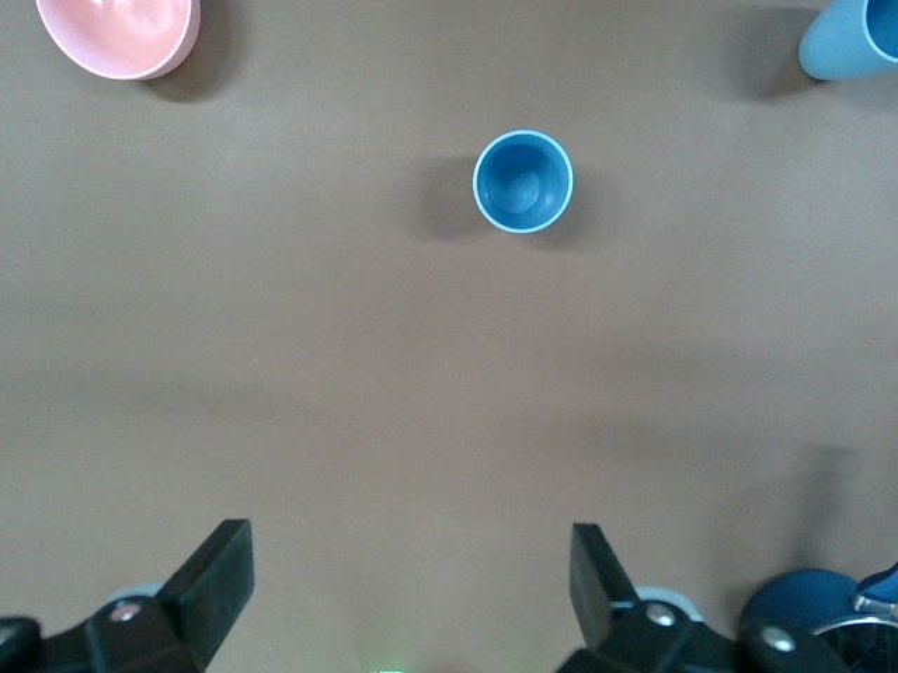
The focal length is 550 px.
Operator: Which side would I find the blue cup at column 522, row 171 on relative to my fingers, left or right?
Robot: right
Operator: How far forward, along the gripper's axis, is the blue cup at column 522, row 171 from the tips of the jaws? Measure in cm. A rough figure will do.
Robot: approx. 38 cm
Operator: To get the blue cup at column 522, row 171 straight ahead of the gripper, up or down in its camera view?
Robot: up
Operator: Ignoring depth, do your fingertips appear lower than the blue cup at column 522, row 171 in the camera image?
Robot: yes
